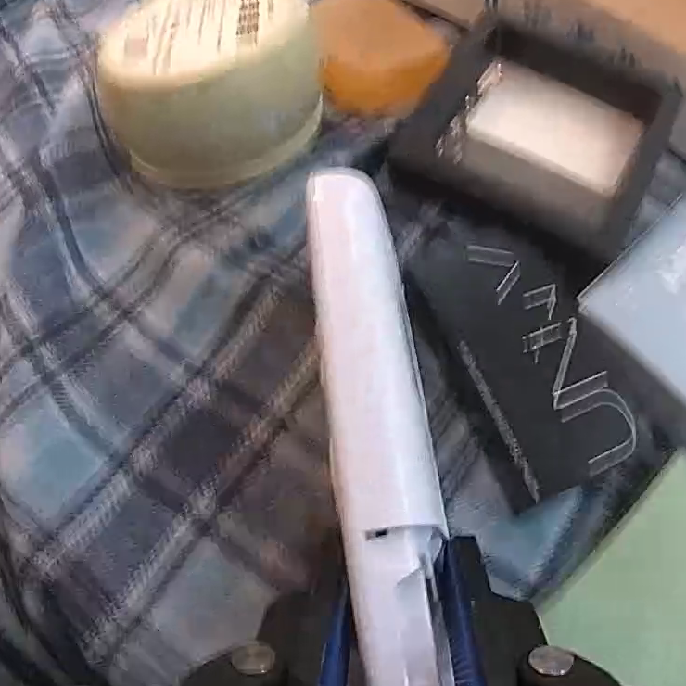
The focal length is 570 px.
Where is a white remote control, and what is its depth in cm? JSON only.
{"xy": [373, 361], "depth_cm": 10.6}
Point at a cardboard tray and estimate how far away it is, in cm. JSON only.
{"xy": [655, 45], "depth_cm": 14.4}
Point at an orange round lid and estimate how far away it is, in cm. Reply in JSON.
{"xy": [382, 50], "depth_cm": 16.3}
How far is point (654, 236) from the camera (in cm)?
14.1
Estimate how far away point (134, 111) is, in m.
0.13
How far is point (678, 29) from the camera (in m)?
0.20
